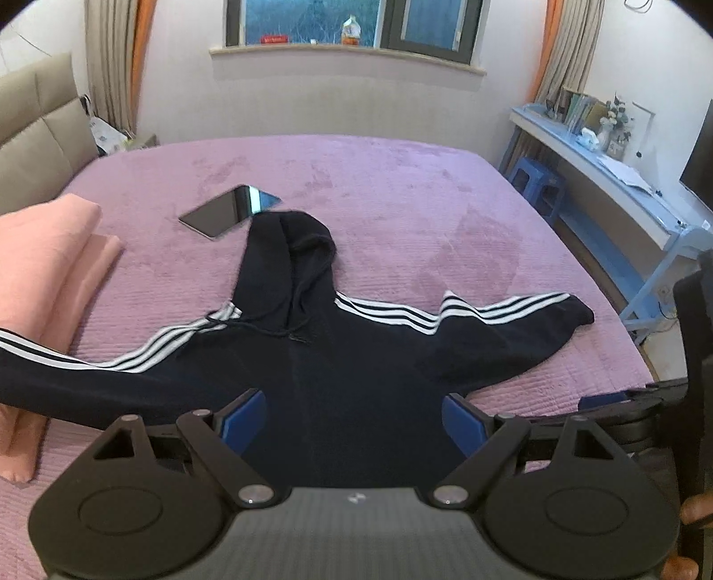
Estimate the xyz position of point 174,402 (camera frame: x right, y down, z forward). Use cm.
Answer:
(-29.8, 14.3, 48.0)

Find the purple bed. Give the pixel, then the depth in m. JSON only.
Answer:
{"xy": [401, 200], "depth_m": 0.976}

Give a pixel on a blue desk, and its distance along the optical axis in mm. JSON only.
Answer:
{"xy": [624, 188], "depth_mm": 1070}

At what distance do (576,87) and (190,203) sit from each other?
8.345 feet

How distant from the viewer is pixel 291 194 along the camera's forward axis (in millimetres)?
948

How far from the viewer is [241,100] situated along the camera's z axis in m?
1.656

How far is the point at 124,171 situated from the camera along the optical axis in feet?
3.481

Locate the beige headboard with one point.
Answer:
(35, 130)

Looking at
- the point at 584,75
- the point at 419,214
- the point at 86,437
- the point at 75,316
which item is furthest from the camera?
the point at 584,75

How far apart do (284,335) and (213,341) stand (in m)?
0.133

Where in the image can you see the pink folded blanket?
(48, 267)

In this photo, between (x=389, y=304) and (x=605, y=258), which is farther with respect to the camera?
(x=605, y=258)

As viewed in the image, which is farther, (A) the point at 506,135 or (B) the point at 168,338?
(A) the point at 506,135

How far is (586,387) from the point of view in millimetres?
582

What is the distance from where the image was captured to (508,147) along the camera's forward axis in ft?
6.660

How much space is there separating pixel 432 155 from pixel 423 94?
892mm

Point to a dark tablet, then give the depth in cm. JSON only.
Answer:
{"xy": [229, 209], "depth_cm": 87.3}

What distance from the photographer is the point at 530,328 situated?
26.25 inches

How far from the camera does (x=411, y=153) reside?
127.7cm

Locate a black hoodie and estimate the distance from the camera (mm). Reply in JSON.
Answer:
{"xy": [338, 357], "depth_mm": 583}

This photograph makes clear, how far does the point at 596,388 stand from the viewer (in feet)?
1.902

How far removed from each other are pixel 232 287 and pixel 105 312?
12.17 inches

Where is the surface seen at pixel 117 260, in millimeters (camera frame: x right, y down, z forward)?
(-617, -144, 700)
